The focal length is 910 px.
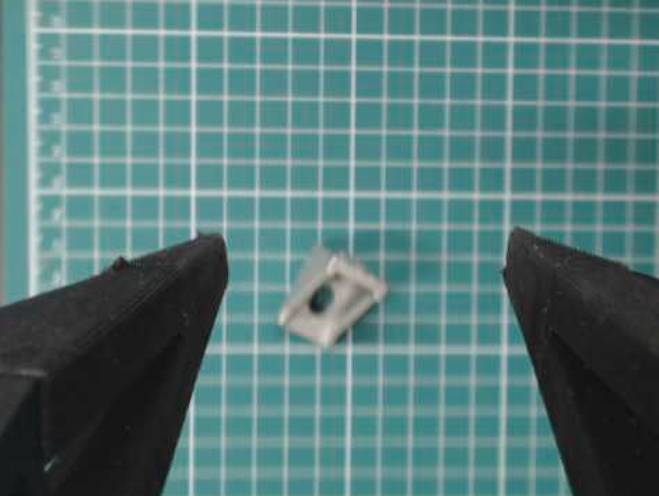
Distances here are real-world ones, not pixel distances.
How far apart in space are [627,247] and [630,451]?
179 millimetres

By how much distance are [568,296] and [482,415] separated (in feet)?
0.554

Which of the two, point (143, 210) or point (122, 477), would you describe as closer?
point (122, 477)

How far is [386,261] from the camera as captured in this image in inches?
11.16

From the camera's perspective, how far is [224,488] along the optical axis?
11.34 inches

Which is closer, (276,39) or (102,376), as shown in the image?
(102,376)

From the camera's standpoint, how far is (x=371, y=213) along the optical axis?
28.2cm

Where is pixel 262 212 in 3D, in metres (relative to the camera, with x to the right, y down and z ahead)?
(-0.021, -0.011, 0.281)

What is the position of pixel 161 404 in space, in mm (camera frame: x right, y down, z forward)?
(-25, 23, 135)

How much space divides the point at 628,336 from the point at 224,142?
0.630ft

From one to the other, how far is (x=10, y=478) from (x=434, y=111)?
214 millimetres

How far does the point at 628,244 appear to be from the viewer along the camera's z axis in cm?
28.5

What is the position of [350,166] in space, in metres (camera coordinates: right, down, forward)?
(0.007, -0.025, 0.281)

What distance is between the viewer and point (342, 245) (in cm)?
28.3

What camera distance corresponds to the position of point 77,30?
27.6 cm

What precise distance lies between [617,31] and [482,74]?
1.76 inches

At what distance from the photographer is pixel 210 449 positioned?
0.287 meters

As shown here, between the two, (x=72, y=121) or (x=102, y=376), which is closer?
(x=102, y=376)

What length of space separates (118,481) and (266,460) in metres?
0.171

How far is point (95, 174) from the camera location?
27.9 centimetres

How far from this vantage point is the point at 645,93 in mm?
281
